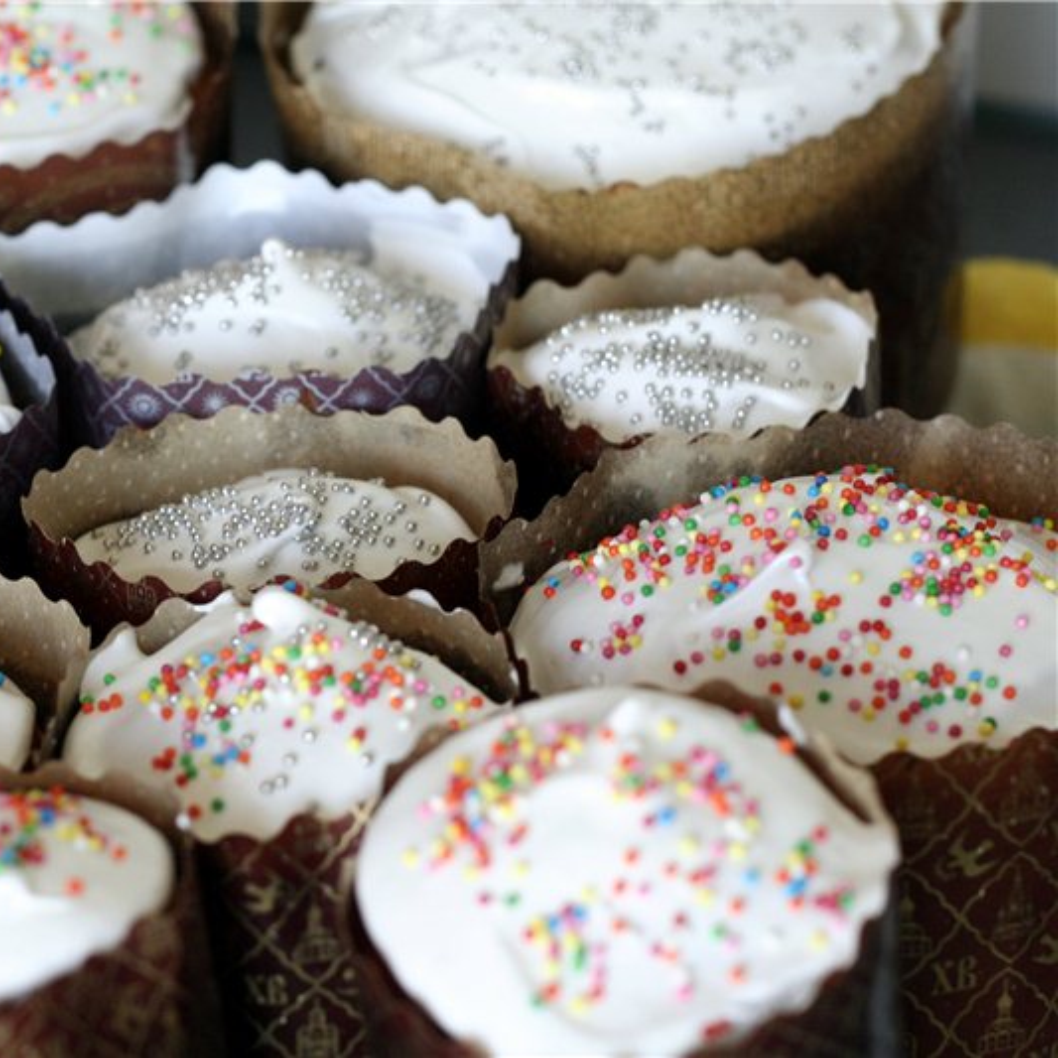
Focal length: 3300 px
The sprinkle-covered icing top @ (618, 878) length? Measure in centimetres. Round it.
The actual length of the sprinkle-covered icing top @ (618, 878) is close to 7 centimetres.

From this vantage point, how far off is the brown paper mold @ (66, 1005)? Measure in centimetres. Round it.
The distance between the lens and the brown paper mold @ (66, 1005) is 41 centimetres.

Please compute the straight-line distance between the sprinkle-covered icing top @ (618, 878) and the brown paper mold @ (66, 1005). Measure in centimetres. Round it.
The real-world distance between the sprinkle-covered icing top @ (618, 878) and the brown paper mold @ (66, 1005) is approximately 7 centimetres.

